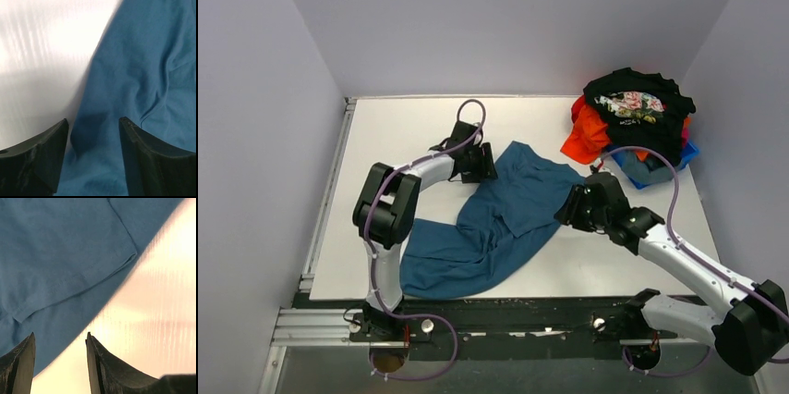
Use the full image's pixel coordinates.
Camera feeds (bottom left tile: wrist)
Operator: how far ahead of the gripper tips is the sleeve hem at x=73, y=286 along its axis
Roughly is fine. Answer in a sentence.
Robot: Only counting the approach direction, the sleeve hem at x=73, y=286 is forward of the fingertip plane by 0.11m.
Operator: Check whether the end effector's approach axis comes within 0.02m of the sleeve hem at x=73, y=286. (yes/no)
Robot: no
